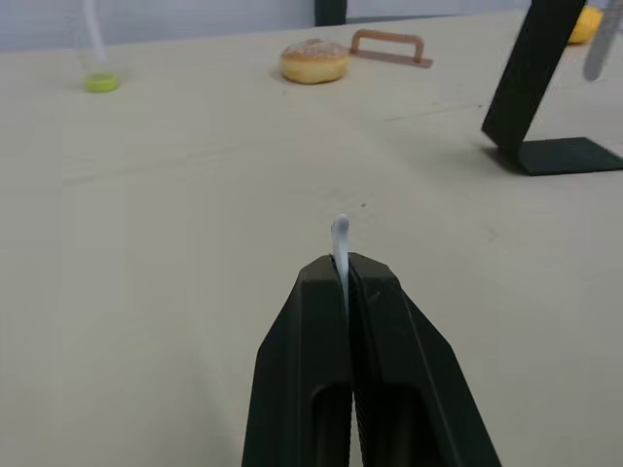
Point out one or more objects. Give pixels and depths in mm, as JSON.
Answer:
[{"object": "thin white strap", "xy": [340, 233], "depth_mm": 92}]

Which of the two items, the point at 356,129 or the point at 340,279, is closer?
the point at 340,279

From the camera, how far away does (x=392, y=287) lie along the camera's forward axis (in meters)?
0.073

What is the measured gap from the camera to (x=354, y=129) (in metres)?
0.350

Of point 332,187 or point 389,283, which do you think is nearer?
point 389,283

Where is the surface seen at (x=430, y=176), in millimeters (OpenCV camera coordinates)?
(91, -41, 286)

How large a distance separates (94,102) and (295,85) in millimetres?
213

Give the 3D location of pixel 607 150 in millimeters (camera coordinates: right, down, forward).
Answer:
(255, -69, 320)

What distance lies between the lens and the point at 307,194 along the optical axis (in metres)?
0.265

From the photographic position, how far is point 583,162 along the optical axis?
302mm

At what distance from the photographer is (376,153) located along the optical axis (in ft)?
1.029

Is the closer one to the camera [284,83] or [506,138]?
[506,138]

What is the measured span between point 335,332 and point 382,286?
0.047 ft

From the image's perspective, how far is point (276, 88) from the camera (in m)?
0.433

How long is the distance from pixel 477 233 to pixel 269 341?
0.654ft

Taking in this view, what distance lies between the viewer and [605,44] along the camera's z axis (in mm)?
251

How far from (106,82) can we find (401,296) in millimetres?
463

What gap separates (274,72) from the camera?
18.73 inches
